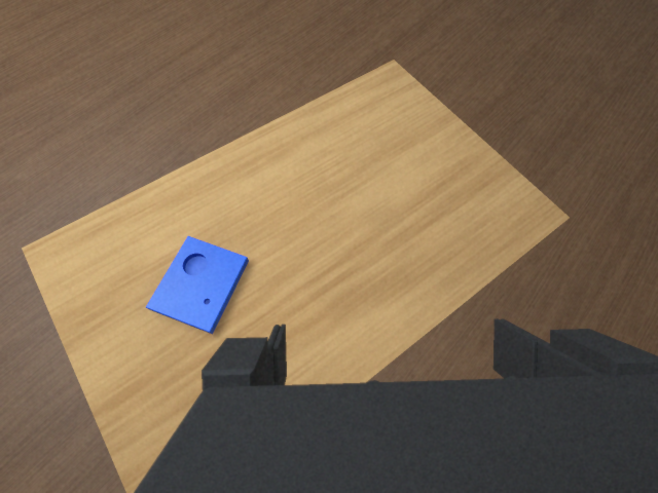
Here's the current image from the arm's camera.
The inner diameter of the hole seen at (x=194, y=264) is 1.8cm.
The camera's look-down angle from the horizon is 66 deg.
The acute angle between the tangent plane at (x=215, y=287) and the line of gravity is 90 deg.
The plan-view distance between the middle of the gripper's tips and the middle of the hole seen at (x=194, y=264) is 14.7cm.
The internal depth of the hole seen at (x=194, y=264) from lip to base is 0.6cm.
